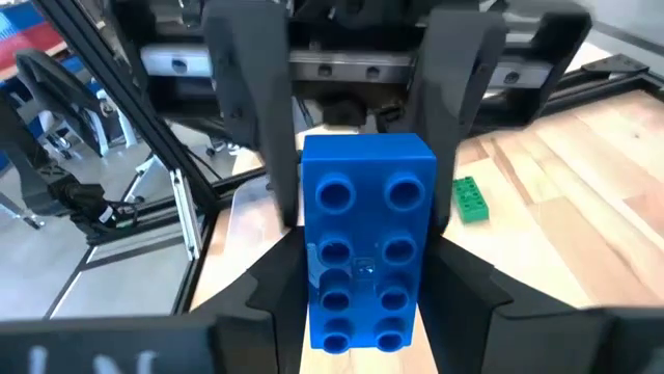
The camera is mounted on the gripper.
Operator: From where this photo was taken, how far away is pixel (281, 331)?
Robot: Approximately 6.4 cm.
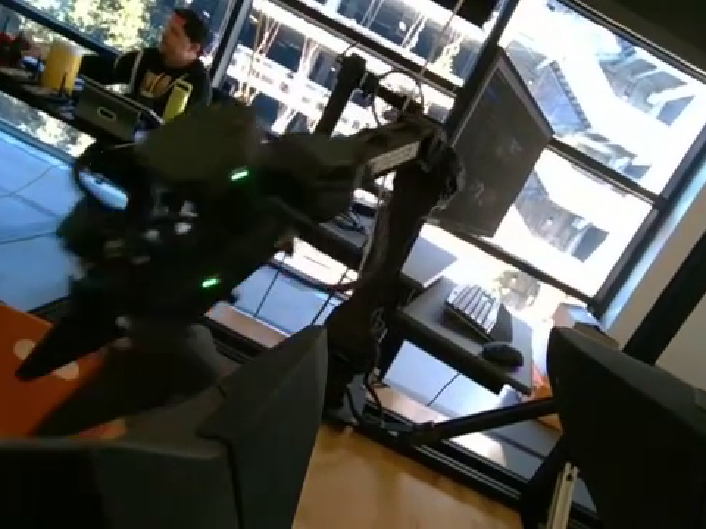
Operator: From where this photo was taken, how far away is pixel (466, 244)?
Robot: Approximately 369.8 cm.
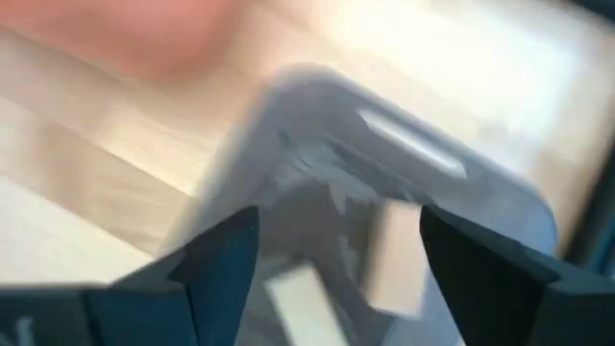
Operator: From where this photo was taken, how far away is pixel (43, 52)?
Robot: Approximately 21.4 cm.
